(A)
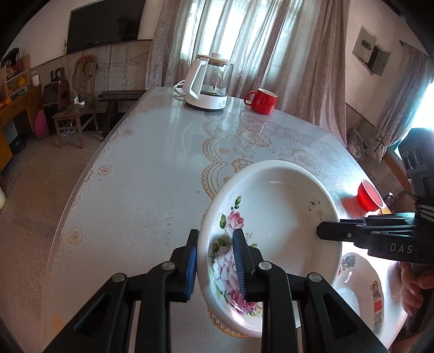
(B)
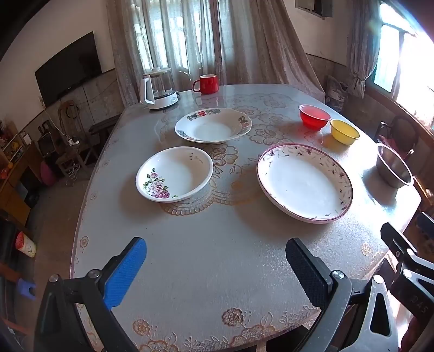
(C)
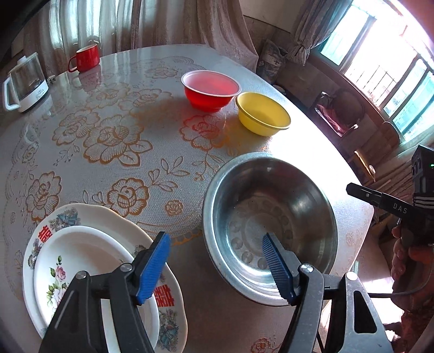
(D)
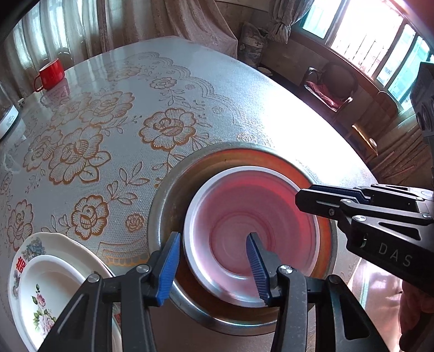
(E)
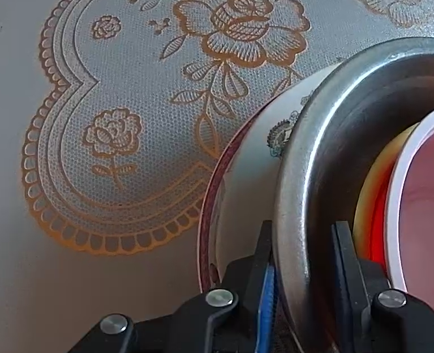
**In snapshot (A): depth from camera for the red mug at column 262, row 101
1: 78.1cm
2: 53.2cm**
2

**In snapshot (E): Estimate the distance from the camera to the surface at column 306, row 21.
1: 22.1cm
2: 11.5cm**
1

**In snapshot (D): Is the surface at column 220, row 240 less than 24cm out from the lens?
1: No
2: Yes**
2

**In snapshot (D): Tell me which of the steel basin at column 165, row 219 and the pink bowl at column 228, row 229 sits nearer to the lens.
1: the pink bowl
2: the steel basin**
2

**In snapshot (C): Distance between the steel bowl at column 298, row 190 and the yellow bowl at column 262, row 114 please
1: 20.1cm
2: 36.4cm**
1

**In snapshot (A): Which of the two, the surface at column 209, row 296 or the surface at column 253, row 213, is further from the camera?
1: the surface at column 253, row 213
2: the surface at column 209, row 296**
1

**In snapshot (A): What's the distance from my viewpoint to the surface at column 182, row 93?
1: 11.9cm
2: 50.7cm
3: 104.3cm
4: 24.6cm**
2

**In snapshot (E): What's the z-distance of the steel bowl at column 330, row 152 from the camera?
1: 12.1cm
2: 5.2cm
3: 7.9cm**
1

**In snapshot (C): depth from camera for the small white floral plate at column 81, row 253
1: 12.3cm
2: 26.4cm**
1

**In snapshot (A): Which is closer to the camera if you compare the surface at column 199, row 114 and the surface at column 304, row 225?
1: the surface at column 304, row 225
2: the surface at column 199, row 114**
1

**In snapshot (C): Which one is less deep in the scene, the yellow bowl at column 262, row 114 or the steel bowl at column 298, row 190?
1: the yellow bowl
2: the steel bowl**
2

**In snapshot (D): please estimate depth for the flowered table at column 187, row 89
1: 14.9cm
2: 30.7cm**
2

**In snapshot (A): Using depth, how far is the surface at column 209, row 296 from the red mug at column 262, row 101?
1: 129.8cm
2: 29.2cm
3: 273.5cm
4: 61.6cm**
4

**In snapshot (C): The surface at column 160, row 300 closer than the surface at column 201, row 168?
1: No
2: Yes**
2

